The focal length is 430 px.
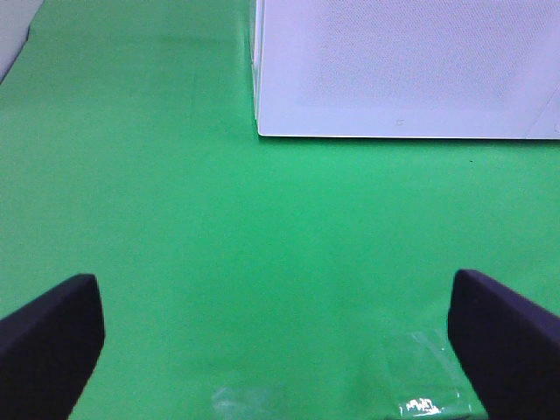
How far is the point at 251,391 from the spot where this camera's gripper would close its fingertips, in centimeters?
25.1

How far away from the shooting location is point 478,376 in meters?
0.109

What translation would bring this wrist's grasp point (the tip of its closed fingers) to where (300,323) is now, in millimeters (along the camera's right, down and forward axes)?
(19, 84, 257)

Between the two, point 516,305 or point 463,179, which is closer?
point 516,305

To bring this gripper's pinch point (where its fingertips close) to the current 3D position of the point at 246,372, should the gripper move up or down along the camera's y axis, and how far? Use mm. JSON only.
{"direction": "down", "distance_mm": 113}

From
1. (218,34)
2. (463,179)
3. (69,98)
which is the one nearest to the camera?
(463,179)

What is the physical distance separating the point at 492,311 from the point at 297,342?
0.285m

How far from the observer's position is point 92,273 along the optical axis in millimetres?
399

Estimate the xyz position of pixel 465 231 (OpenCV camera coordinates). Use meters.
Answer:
(0.194, 0.042, 0.453)

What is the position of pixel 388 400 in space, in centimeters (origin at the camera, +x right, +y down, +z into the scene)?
(8.5, 16.3, 33.9)

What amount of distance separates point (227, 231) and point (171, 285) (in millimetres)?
78

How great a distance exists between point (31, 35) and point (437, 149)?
61.9 cm

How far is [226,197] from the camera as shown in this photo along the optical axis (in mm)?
470

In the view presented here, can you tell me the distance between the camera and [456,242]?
0.443 metres

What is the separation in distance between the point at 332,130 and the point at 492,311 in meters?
0.428

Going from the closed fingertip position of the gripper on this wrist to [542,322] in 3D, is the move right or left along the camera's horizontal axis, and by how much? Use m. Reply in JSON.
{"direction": "right", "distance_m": 0.054}

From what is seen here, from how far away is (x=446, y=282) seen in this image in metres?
0.411

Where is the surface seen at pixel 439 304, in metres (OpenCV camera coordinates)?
(0.147, 0.103, 0.396)

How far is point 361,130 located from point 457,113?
11.1 cm

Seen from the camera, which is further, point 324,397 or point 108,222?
point 108,222

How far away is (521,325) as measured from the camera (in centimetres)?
9.2

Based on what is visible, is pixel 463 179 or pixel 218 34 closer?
pixel 463 179

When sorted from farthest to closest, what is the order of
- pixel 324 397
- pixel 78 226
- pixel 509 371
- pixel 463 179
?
pixel 463 179
pixel 78 226
pixel 324 397
pixel 509 371

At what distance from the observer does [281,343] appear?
1.196ft

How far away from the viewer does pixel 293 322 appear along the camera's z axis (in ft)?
1.239

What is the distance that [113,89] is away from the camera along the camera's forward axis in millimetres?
589

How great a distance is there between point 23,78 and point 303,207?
433 millimetres
